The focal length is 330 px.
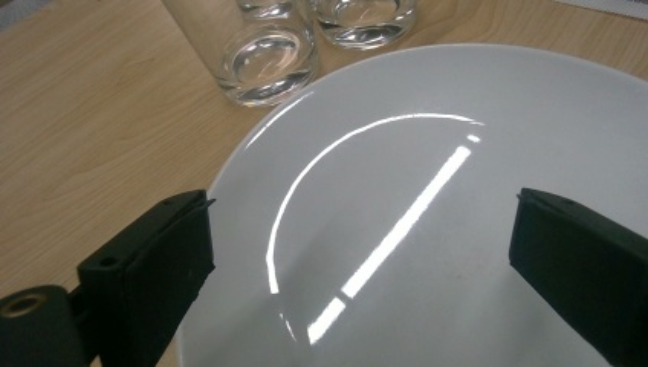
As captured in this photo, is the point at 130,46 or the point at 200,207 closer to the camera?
the point at 200,207

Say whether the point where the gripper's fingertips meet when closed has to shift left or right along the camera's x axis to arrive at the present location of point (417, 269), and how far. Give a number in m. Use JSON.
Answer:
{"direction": "right", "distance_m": 0.025}

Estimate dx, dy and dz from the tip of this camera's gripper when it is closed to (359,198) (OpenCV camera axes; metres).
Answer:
(0.005, 0.000, 0.030)

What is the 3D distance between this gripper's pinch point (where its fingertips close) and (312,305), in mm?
43

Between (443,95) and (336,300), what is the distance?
10.6 cm

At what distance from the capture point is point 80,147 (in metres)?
0.206

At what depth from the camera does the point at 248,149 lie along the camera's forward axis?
0.148 m

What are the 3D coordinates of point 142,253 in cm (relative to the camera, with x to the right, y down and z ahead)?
(-3.5, 1.4, 6.3)

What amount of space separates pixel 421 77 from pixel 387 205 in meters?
0.067

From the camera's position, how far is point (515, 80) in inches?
5.83

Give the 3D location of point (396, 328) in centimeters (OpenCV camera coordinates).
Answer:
(2.5, 5.1, 11.5)

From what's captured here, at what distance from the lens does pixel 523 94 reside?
147mm

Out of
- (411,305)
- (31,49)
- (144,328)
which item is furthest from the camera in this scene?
(31,49)

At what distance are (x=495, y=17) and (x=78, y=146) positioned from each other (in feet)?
0.885

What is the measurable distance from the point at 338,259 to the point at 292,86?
0.344 ft

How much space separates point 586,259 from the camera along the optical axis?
0.225 ft

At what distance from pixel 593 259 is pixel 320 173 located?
0.104m

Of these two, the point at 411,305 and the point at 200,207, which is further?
the point at 411,305

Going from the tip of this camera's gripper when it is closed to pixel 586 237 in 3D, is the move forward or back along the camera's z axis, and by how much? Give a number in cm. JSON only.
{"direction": "back", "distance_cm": 4.4}

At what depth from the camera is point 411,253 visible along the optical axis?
0.127m

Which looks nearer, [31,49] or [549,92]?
[549,92]

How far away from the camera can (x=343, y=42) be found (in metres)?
0.205

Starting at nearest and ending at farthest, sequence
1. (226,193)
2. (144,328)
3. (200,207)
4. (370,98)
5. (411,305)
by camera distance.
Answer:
(144,328) → (200,207) → (411,305) → (226,193) → (370,98)

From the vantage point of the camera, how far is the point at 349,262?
0.424ft

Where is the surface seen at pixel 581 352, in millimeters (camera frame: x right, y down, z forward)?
(80, 53, 102)

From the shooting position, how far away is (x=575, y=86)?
0.138 m

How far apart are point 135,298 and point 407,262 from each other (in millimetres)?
94
